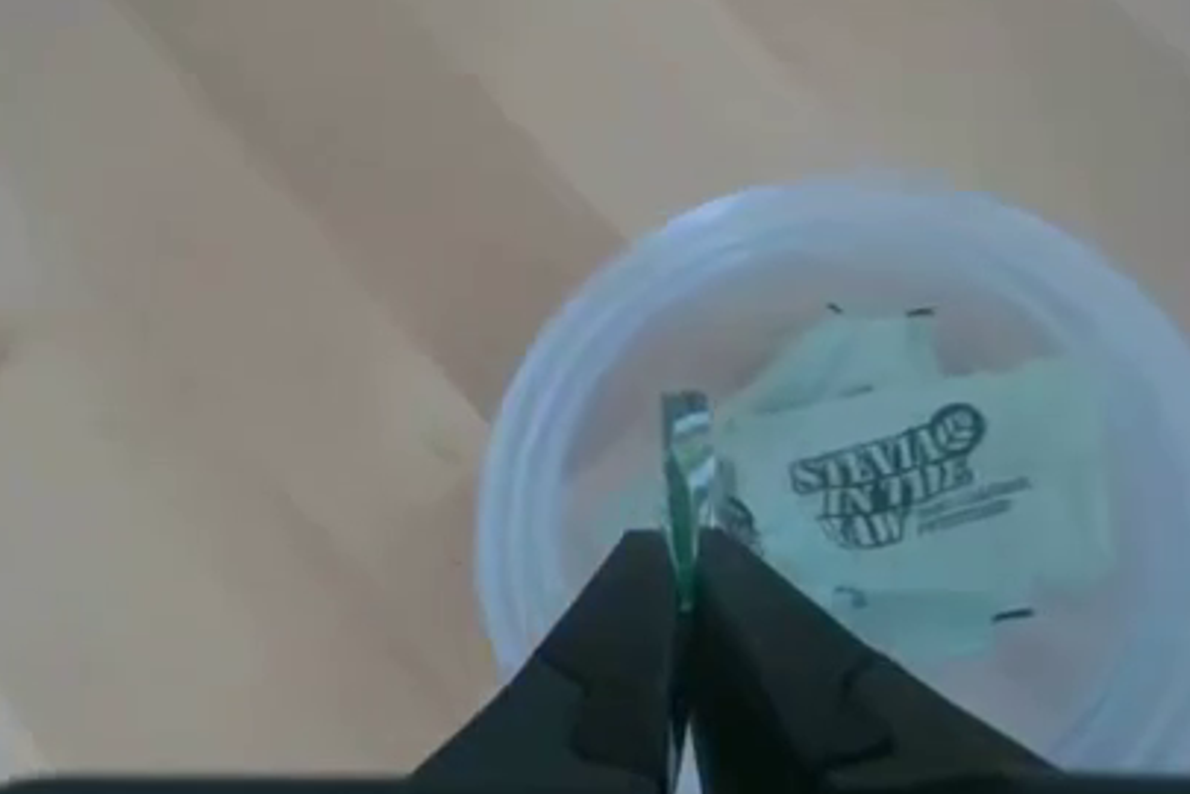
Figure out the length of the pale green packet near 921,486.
5.0 cm end to end.
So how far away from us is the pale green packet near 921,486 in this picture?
It's 14.6 cm away.
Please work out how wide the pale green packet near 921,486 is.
About 3.1 cm, judging by the image.
